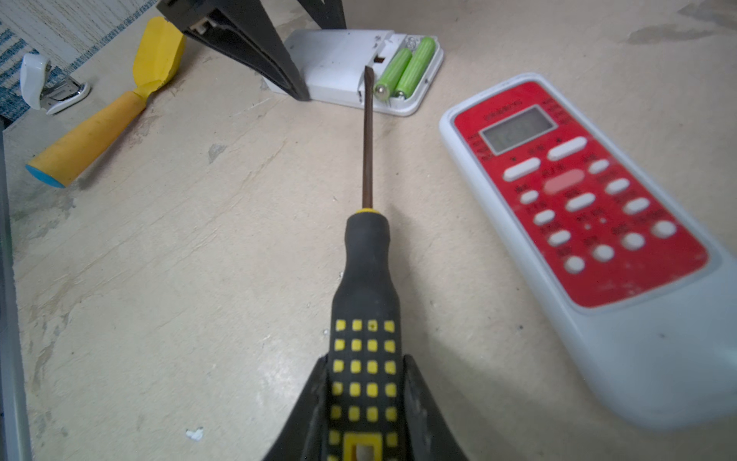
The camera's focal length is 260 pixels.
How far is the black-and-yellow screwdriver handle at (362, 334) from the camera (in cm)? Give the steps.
Real size ≈ 2.2 cm
Edge pixels: (330, 334), (400, 334)
Size in the image = 400 − 330 = 70 px
Depth = focal length × real size / size in the image = 260 × 2.2 / 70 = 8.2 cm
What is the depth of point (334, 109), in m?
0.181
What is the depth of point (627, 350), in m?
0.077
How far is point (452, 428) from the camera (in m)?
0.094
